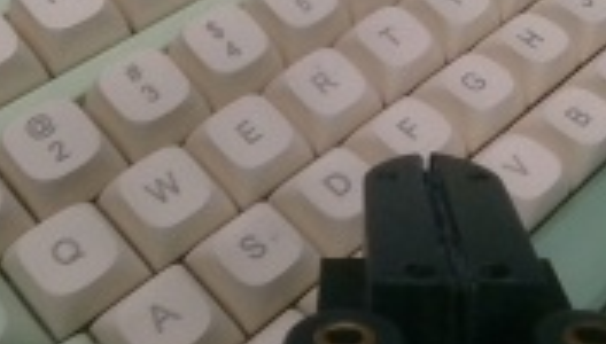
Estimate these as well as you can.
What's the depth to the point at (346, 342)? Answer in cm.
6.8

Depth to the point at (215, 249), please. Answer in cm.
12.5

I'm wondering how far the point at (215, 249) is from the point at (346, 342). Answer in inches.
2.4

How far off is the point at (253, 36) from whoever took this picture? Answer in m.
0.148

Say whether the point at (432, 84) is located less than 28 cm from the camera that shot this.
yes

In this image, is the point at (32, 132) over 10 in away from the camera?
no

